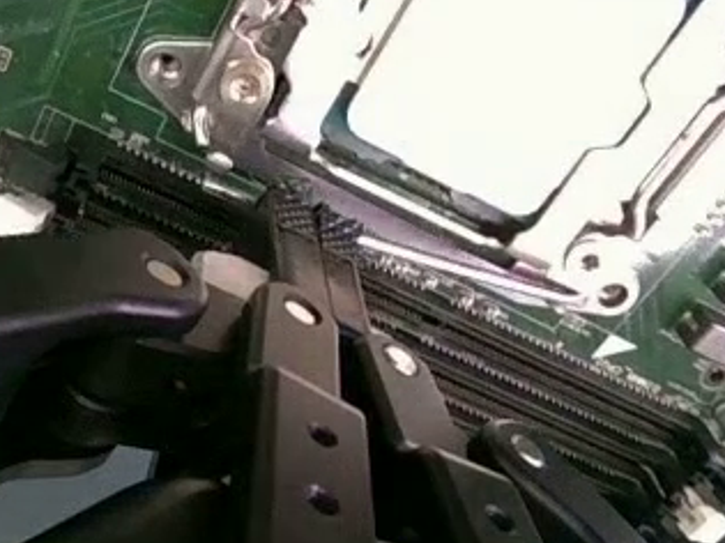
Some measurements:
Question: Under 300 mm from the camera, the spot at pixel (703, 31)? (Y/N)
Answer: Y

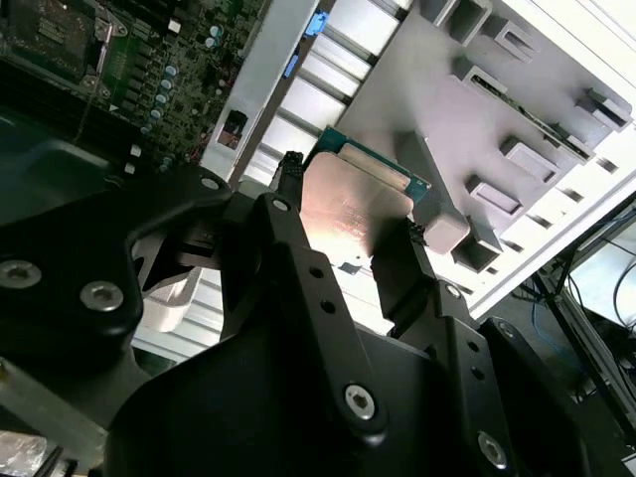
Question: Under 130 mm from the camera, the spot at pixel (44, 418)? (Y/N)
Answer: Y

